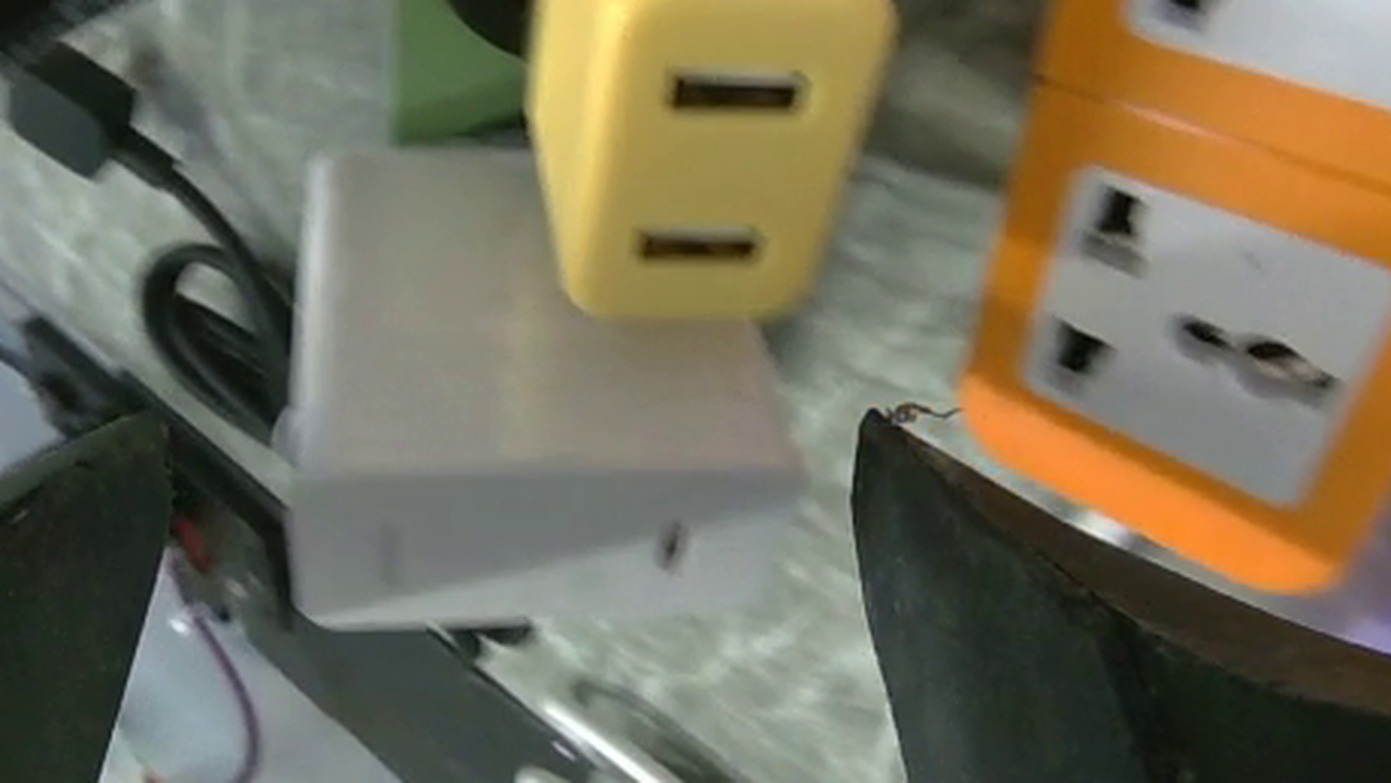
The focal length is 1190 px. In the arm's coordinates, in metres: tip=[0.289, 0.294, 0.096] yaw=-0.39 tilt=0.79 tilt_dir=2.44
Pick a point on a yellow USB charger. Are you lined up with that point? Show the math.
Yellow USB charger: pixel (715, 10)
Where the gripper would land if lowered straight down: (867, 191)
Offset right in the picture ~ 0.025 m, ignoring height (the point only appears left of the landing spot because of the viewpoint)
Offset up in the picture ~ 0.064 m
Picture right, in the arm's axes = (cos(yaw), sin(yaw)) = (cos(-0.39), sin(-0.39)) = (0.925, -0.380)
Picture up, in the arm's axes = (-sin(yaw), cos(yaw)) = (0.380, 0.925)
Move = offset right * picture right + offset up * picture up = 0.025 * (0.925, -0.380) + 0.064 * (0.380, 0.925) = (0.047, 0.050) m
Goal = tip + move = (0.289, 0.294) + (0.047, 0.050) = (0.336, 0.344) m
Length of the move = sqrt(0.047**2 + 0.050**2) = 0.069 m
Lined up (within 0.02 m)? 0.069 >= 0.02, so no
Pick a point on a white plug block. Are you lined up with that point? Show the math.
White plug block: pixel (512, 458)
Where the gripper would land if lowered straight down: (867, 191)
Offset right in the picture ~ 0.016 m, ignoring height (the point only appears left of the landing spot because of the viewpoint)
Offset up in the picture ~ 0.017 m, ignoring height (the point only appears below the landing spot because of the viewpoint)
Picture right, in the arm's axes = (cos(yaw), sin(yaw)) = (cos(-0.39), sin(-0.39)) = (0.925, -0.380)
Picture up, in the arm's axes = (-sin(yaw), cos(yaw)) = (0.380, 0.925)
Move = offset right * picture right + offset up * picture up = 0.016 * (0.925, -0.380) + 0.017 * (0.380, 0.925) = (0.021, 0.010) m
Goal = tip + move = (0.289, 0.294) + (0.021, 0.010) = (0.310, 0.304) m
Length of the move = sqrt(0.021**2 + 0.010**2) = 0.023 m
Lined up (within 0.02 m)? 0.023 >= 0.02, so no
